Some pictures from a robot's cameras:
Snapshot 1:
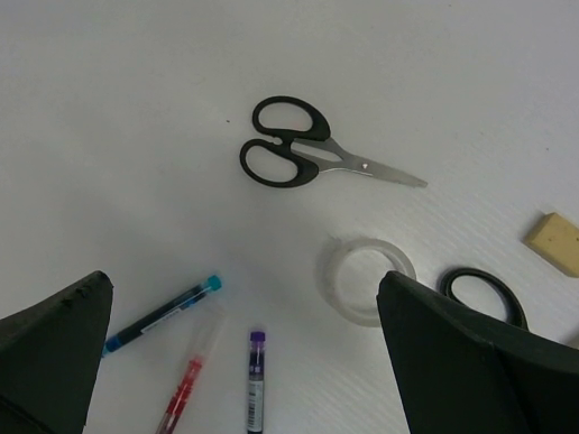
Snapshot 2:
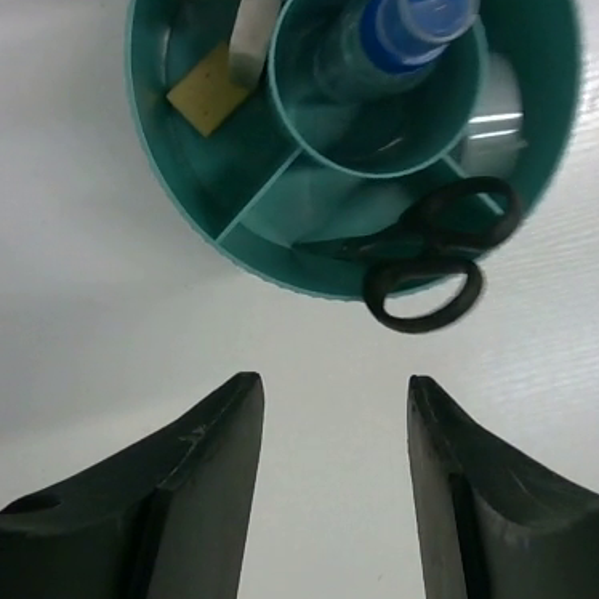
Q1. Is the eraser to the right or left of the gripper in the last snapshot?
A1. left

